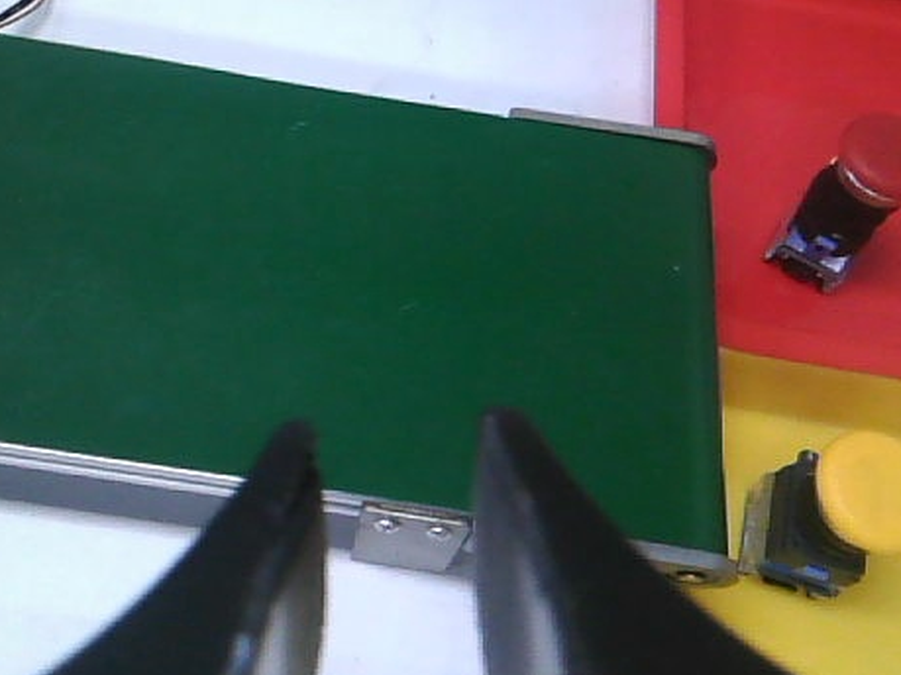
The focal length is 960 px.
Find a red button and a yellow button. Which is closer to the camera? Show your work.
Red button: pixel (894, 159), depth ≈ 35.8 cm
Yellow button: pixel (880, 495), depth ≈ 29.2 cm
Depths: 29.2 < 35.8
Closer to the camera: yellow button
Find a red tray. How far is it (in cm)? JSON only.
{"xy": [811, 18], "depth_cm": 49.4}
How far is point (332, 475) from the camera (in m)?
0.287
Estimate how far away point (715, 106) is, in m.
0.460
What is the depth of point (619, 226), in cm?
34.0
